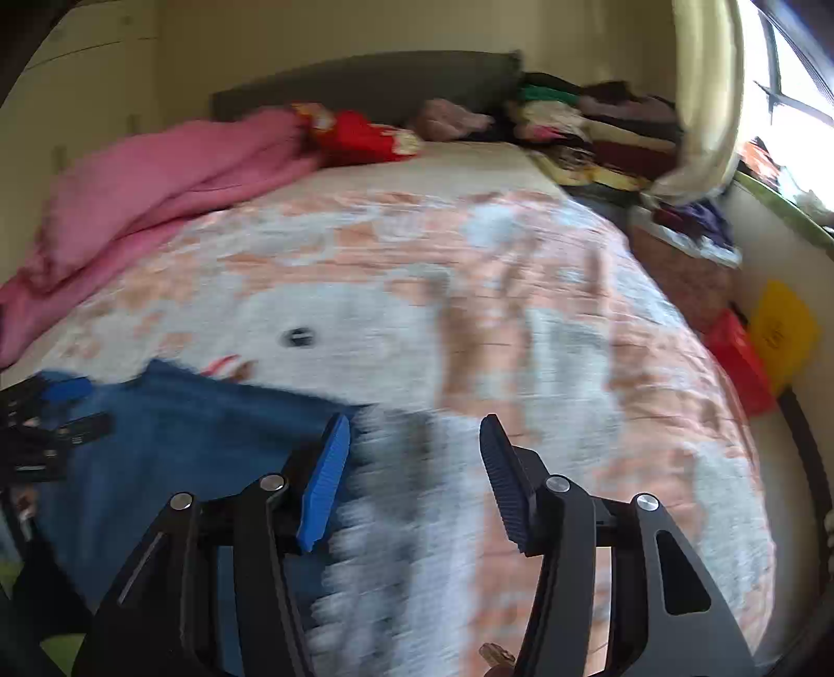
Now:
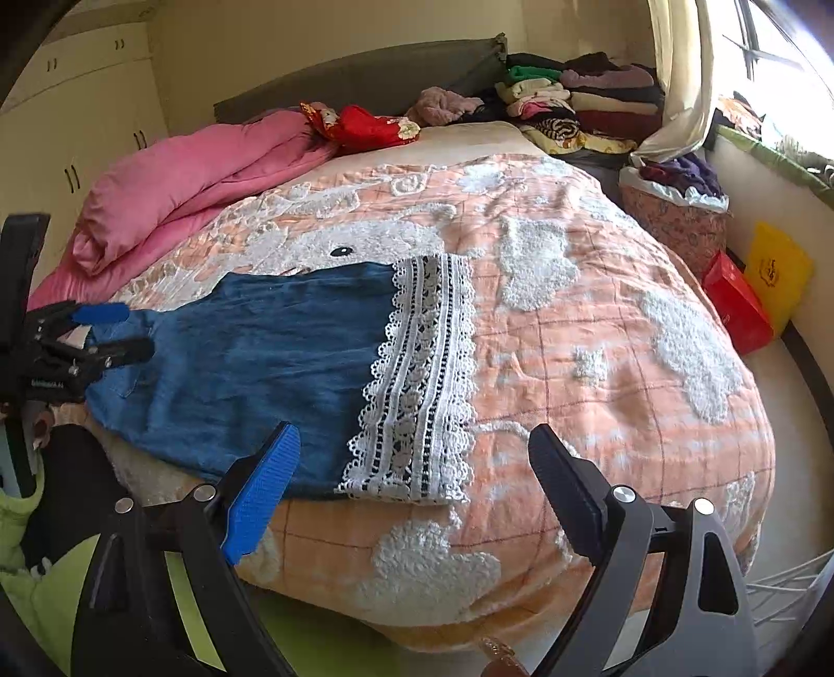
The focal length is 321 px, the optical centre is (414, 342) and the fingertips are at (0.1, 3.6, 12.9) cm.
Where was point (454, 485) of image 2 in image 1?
out of view
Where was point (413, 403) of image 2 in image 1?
out of view
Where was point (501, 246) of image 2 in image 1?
[521, 374]
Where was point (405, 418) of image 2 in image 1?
out of view
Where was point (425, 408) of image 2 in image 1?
out of view
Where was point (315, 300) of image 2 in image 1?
[245, 451]
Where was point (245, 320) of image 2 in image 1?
[158, 452]
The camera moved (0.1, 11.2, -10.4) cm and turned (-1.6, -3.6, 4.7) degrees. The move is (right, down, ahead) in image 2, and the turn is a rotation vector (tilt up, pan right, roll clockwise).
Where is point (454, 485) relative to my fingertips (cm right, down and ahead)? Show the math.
Same point in image 1: out of view, so can't triangulate
Depth: about 14.7 cm
Right of the camera: about 2.0 cm
Down from the camera: about 7.1 cm
Offset = (right, down, depth) - fingertips = (2.0, 7.1, 14.7) - (0.1, 3.6, 12.9) = (1.9, 3.5, 1.8) cm
If I closed now, would that point be between the fingertips? no
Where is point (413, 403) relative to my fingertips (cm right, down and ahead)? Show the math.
Same point in image 1: out of view, so can't triangulate
Depth: about 18.4 cm
Right of the camera = (x - centre x) * depth / focal length = (413 - 414) * 18.4 / 321 = -0.1 cm
Down from the camera = (y - centre y) * depth / focal length = (403 - 342) * 18.4 / 321 = 3.5 cm
Offset = (right, down, depth) - fingertips = (-0.1, 3.5, 18.4) - (0.1, 3.6, 12.9) = (-0.2, -0.1, 5.5) cm
If I closed now, would that point be between the fingertips? no
